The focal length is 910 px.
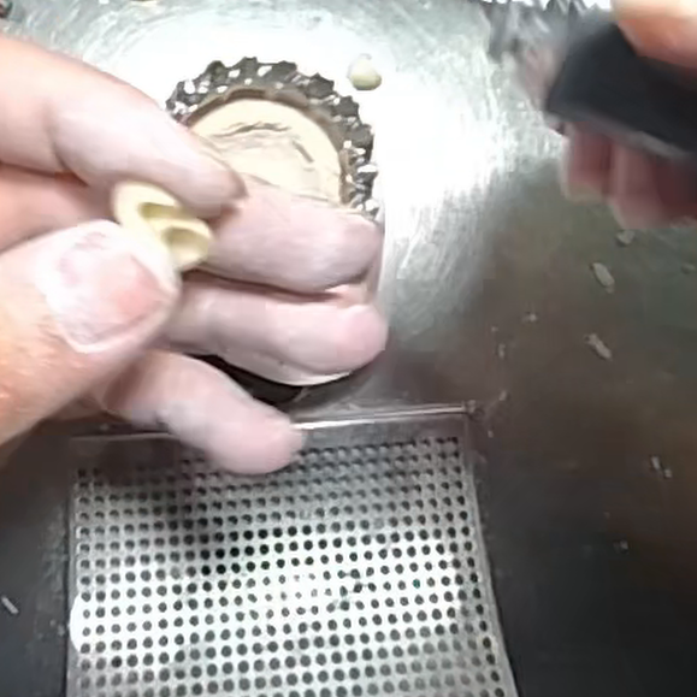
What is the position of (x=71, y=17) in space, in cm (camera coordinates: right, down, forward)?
(-7.3, -8.7, 22.2)

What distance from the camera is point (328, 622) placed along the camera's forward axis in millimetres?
222

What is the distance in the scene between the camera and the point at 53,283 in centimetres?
11.5

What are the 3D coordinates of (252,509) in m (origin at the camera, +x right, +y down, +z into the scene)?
(-0.024, 0.037, 0.225)

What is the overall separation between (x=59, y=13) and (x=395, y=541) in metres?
0.158

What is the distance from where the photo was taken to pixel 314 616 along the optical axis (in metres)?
0.222

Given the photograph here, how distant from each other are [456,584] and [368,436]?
3.9cm

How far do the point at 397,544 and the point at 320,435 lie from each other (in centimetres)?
3.1

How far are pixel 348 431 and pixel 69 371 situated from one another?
0.397 ft

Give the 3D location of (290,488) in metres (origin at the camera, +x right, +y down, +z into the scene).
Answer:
(-0.015, 0.033, 0.227)

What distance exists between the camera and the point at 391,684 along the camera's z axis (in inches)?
8.59

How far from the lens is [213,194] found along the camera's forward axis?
0.117m

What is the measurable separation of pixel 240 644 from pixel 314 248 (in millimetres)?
122

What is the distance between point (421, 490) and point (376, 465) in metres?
0.012

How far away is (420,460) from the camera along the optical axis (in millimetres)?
234

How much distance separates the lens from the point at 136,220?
11.8 cm

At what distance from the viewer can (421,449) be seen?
234mm

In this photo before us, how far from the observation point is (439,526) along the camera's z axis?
23.2 centimetres
